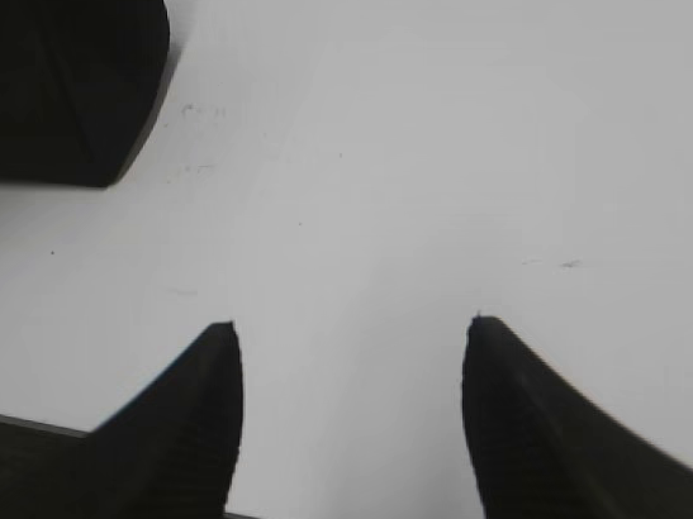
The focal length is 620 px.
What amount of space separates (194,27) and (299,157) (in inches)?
5.62

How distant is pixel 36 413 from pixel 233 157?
0.182 metres

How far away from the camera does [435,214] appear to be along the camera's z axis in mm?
373

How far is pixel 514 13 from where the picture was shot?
464 mm

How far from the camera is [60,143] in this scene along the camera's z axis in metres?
0.350

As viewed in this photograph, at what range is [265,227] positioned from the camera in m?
0.372

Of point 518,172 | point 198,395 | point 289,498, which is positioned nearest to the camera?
point 198,395

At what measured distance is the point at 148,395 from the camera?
0.090m

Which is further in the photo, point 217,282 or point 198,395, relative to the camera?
point 217,282

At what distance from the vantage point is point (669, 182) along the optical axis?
0.376 meters

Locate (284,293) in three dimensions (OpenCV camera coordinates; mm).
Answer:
(-35, 19, 351)

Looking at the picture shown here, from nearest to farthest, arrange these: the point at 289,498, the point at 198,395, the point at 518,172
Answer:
the point at 198,395
the point at 289,498
the point at 518,172

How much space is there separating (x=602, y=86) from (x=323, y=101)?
19.1 cm

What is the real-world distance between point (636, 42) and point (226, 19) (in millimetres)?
300

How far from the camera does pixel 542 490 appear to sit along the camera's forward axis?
0.265 feet

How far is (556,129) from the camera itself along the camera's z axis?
0.402m

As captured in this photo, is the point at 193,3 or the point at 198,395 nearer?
the point at 198,395

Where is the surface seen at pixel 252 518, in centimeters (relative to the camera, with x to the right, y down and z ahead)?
(-4.3, 11.9, 29.4)

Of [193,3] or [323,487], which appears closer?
[323,487]

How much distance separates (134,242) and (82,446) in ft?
0.989

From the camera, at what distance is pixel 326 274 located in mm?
356

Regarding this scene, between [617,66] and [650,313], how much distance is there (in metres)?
0.193

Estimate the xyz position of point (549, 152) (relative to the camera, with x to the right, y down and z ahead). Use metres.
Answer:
(0.129, -0.068, 0.392)
